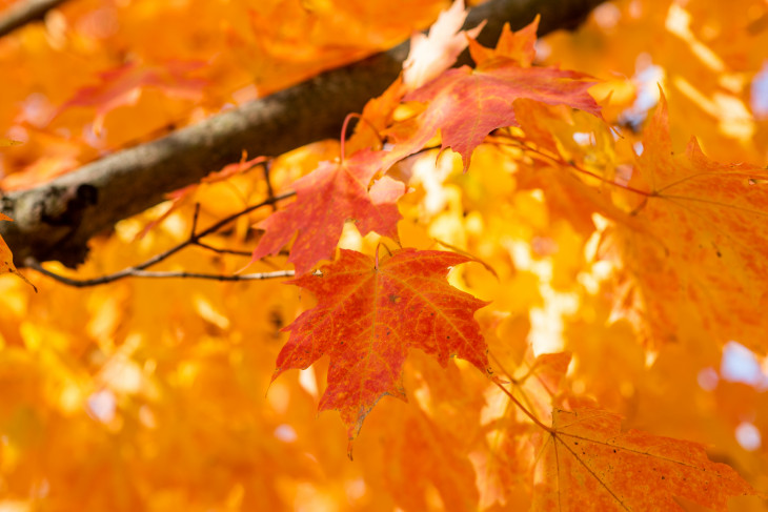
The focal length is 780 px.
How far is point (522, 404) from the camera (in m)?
0.390
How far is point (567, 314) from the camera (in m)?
0.564
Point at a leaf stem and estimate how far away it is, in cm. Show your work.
Position in the image: (522, 407)
Edges: (492, 379), (552, 432)
Apparent span = √((552 − 492)² + (432 − 379)²) = 80 px
True span ≈ 3.4 cm
Distance from the camera = focal length × true span / apparent span = 780 × 3.4 / 80 = 33.1 cm
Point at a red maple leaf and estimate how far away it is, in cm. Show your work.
Position in the image: (380, 326)
Edges: (273, 376), (460, 290)
Apparent span = √((460 − 273)² + (376 − 290)²) = 206 px
True span ≈ 8.6 cm
Distance from the camera = focal length × true span / apparent span = 780 × 8.6 / 206 = 32.6 cm
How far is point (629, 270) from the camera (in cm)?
44.4
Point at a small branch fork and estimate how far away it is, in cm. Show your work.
Position in the image: (174, 250)
Edges: (26, 265), (294, 193)
Apparent span = √((294 − 26)² + (265 − 193)²) = 278 px
True span ≈ 14.7 cm
Distance from the camera = focal length × true span / apparent span = 780 × 14.7 / 278 = 41.2 cm
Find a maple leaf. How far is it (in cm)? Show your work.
Position in the image: (486, 101)
Edges: (391, 132), (583, 74)
Apparent span = √((583 − 391)² + (132 − 74)²) = 201 px
True span ≈ 9.1 cm
Distance from the camera = focal length × true span / apparent span = 780 × 9.1 / 201 = 35.3 cm
